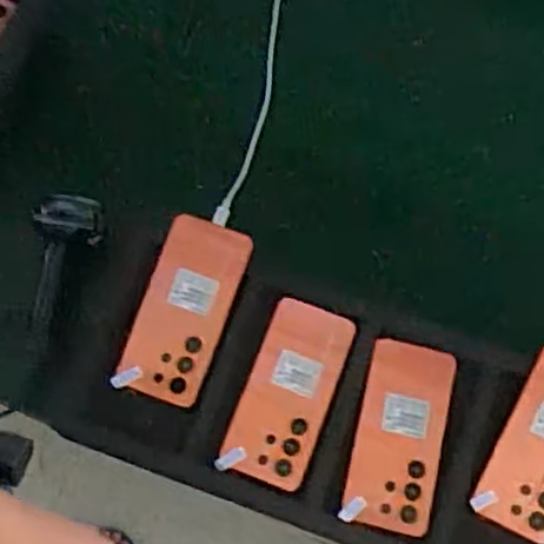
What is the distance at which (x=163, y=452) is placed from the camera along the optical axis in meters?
0.716

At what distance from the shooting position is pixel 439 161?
737mm

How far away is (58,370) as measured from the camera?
0.717 meters

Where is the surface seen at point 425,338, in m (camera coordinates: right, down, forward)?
(0.145, 0.064, 0.755)

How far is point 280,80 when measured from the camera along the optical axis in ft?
2.370

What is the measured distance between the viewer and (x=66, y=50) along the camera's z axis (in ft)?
2.808

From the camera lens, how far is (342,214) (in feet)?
2.484

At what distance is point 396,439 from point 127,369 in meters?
0.258

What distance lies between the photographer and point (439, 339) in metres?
0.754

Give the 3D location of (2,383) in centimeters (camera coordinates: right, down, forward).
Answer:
(-25.0, 10.3, 71.0)

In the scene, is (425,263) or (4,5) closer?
(425,263)

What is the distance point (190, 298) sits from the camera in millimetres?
744

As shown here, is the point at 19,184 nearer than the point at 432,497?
No

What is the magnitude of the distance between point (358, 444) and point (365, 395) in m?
0.047

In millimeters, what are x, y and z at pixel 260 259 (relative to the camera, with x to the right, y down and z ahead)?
(-11, -12, 764)

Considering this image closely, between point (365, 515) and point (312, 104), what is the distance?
0.375 metres

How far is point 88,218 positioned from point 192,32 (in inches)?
9.08

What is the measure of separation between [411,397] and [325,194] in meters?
0.207

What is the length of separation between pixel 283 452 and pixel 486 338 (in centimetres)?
21.9

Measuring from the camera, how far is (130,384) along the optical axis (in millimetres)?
720
